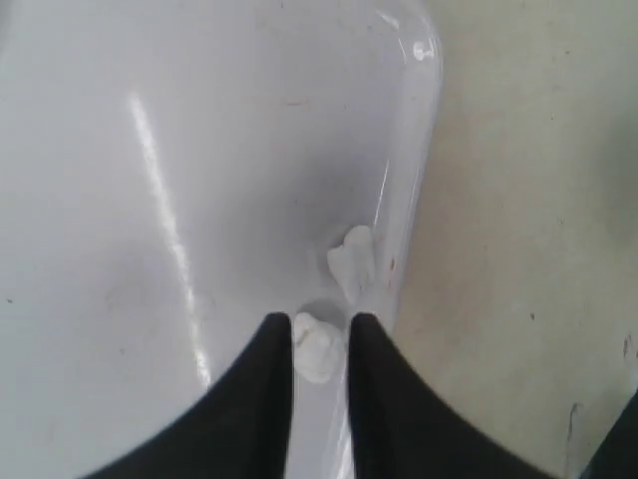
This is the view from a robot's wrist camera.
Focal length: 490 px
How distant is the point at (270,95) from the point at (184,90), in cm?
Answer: 3.7 cm.
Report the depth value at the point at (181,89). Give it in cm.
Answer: 17.9 cm.
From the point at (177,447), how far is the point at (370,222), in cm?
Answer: 18.0 cm.
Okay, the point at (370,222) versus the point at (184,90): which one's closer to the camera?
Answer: The point at (184,90).
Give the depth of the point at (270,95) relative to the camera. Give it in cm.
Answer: 20.2 cm.
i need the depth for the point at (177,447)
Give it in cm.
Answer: 6.4 cm.
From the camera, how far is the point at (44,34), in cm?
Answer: 15.2 cm.
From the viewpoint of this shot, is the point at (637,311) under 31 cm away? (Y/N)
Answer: N.
